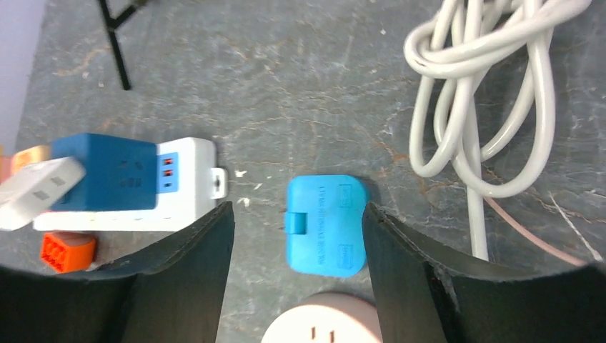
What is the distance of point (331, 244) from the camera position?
0.196 metres

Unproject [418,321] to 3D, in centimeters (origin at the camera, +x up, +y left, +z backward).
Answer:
(-3.8, -3.0, -7.8)

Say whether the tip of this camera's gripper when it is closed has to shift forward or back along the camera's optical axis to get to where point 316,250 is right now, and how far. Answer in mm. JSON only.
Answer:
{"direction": "forward", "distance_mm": 52}

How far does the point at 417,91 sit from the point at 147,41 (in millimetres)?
307

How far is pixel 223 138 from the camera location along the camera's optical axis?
27.7 cm

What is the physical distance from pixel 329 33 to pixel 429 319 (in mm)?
210

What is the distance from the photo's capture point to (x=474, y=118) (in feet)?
0.527

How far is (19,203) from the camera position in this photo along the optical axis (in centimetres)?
18.7

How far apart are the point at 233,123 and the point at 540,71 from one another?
0.706 ft

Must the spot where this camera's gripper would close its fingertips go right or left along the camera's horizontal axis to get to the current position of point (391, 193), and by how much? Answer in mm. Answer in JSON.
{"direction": "right", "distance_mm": 60}

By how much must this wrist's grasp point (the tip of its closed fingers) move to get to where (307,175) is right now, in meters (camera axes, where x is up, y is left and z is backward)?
(0.015, -0.006, -0.081)

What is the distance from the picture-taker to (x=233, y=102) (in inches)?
10.80

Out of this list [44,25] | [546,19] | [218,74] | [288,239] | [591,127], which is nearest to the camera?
[546,19]

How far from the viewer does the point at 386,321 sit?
0.350 ft

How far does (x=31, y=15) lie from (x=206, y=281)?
67.8 cm

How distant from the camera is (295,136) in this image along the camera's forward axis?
0.784 ft

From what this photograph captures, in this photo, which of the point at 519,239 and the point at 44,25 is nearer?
the point at 519,239

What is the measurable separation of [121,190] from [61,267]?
0.182 m

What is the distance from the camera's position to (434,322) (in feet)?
0.226

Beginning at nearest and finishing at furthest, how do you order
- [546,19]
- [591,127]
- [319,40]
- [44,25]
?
[546,19] < [591,127] < [319,40] < [44,25]

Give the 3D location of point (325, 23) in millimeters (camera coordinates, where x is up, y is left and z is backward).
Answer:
(112, -18, -232)

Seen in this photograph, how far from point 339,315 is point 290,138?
0.426 ft

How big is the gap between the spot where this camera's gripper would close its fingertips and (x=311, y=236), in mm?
60

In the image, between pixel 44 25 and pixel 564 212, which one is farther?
pixel 44 25

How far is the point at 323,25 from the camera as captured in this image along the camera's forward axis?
233mm

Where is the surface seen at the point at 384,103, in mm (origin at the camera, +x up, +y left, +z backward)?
(46, -55, -205)

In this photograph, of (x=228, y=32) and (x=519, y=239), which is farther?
(x=228, y=32)
